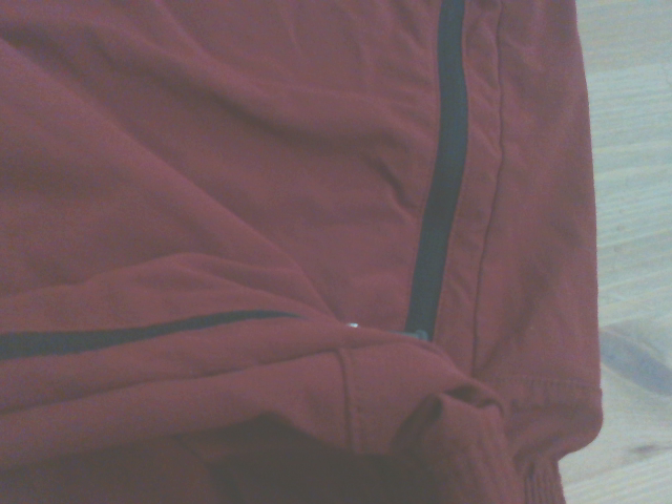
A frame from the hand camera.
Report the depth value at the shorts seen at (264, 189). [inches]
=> 7.5 inches
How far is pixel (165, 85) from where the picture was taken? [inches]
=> 7.4 inches
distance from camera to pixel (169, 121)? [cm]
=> 18.7 centimeters
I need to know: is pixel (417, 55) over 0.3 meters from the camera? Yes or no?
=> No
